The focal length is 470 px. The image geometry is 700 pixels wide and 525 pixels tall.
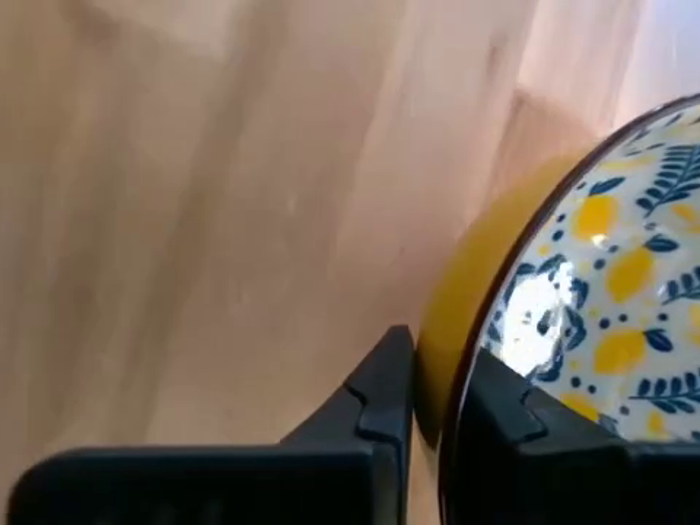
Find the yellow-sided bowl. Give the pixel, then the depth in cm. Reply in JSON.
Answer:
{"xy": [665, 292], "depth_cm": 13.1}

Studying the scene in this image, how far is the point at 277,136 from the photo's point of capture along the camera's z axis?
0.134 metres

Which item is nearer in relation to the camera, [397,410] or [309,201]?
[397,410]

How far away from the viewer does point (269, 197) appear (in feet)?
0.442

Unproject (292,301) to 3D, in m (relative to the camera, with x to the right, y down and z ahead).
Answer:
(-0.016, 0.011, 0.139)

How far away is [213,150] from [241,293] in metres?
0.039

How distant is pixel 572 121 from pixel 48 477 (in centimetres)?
18.0

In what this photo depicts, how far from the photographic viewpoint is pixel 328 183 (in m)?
0.140

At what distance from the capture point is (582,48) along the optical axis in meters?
0.166

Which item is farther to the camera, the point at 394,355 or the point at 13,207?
the point at 13,207

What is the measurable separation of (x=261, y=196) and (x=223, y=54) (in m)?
0.039

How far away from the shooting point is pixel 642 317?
0.134 meters

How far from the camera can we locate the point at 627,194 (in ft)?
0.396

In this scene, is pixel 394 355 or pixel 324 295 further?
pixel 324 295

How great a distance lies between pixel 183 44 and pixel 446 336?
101 millimetres

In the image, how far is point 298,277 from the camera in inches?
5.47

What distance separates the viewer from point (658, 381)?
0.432 feet

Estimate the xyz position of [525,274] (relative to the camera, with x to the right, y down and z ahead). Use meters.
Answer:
(0.049, 0.003, 0.130)
